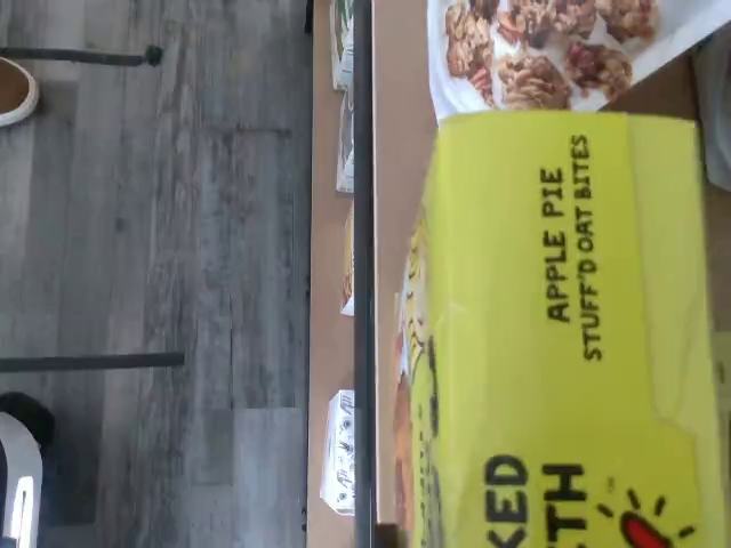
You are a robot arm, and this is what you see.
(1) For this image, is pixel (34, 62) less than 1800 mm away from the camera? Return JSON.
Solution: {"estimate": true}
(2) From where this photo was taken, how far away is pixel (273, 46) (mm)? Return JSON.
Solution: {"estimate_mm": 1113}
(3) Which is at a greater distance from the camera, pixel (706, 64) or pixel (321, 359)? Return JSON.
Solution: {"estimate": "pixel (321, 359)"}
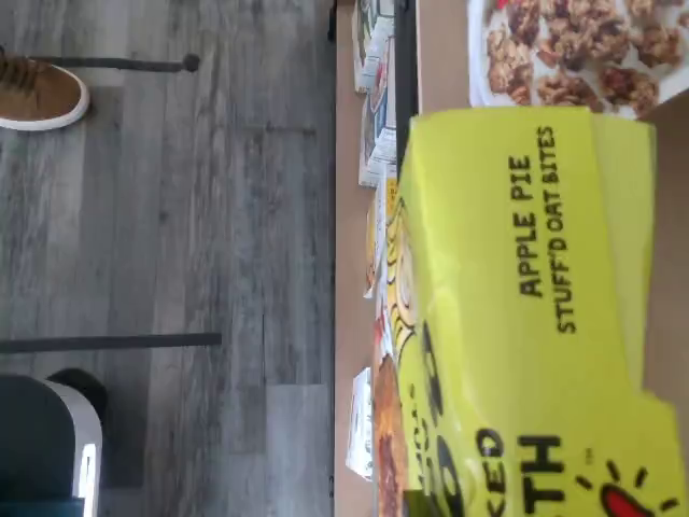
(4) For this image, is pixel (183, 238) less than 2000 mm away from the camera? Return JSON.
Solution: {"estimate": true}
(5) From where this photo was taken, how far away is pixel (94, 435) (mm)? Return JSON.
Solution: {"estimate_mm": 698}
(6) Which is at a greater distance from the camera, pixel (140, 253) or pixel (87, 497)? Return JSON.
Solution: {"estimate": "pixel (140, 253)"}
